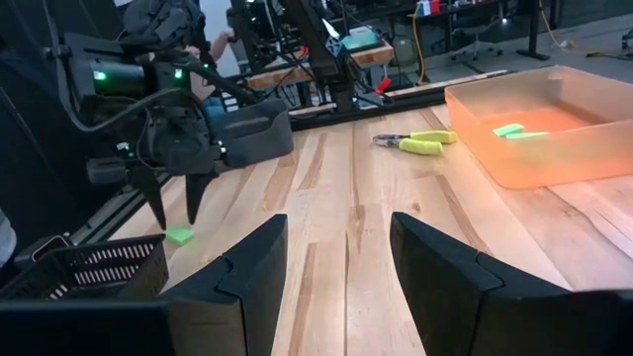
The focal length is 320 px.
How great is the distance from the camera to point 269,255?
0.254 ft

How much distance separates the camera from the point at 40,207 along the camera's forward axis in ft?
7.40

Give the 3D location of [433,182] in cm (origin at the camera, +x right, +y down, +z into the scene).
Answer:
(15.4, 0.5, 42.2)

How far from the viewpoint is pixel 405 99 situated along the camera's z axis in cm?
73.2

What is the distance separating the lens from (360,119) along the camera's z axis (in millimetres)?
717

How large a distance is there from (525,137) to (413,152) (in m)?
0.19

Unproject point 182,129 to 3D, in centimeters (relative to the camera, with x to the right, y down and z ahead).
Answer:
(-15.5, -5.8, 37.5)

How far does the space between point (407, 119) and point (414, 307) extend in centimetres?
60.1

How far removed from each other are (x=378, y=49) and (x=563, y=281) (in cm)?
153.6

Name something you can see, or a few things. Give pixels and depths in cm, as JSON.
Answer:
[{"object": "orange tray", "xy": [554, 133], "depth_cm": 32.9}]

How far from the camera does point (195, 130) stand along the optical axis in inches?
15.01

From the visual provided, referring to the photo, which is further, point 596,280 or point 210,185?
point 210,185

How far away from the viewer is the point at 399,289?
0.924ft

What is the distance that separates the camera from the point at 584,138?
1.082ft

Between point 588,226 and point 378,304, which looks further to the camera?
point 588,226

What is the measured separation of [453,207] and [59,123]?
3074mm

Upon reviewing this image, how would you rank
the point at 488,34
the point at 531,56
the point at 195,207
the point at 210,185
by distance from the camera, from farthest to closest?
1. the point at 488,34
2. the point at 531,56
3. the point at 210,185
4. the point at 195,207

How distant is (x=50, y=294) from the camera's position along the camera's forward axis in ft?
1.20
